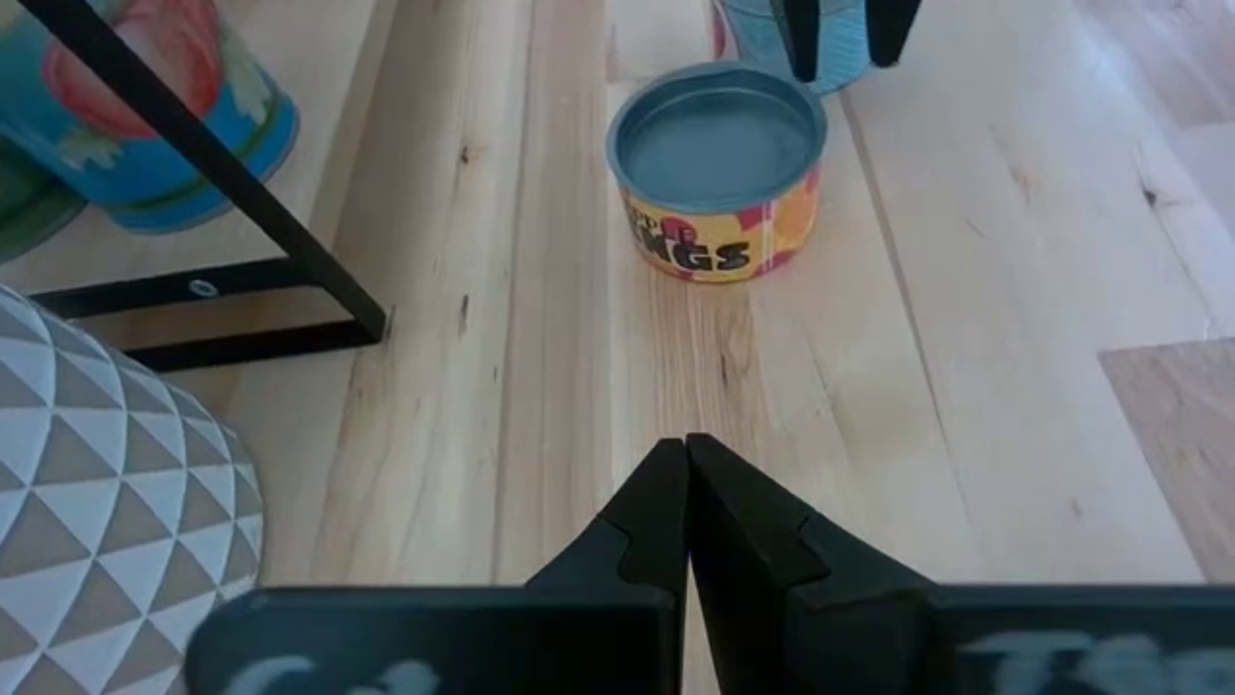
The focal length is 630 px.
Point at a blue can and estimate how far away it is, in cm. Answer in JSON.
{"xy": [747, 31], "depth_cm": 21.2}
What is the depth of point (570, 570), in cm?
6.1
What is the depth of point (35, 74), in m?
0.145
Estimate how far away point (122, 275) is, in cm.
18.4
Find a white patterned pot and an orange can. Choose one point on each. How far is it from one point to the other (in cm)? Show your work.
White patterned pot: pixel (130, 500), depth ≈ 13.8 cm
Orange can: pixel (718, 134), depth ≈ 19.4 cm
Gap across the image ≈ 17.2 cm
Depth gap = 19.4 − 13.8 = 5.6 cm
Straight-line distance = √(gap across the image² + depth gap²) = √(17.2² + 5.6²) = 18.1 cm
